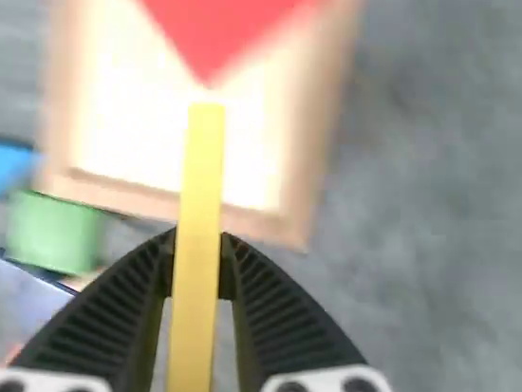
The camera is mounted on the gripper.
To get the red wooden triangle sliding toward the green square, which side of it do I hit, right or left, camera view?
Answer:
right
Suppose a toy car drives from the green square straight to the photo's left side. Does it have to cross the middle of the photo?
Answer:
no
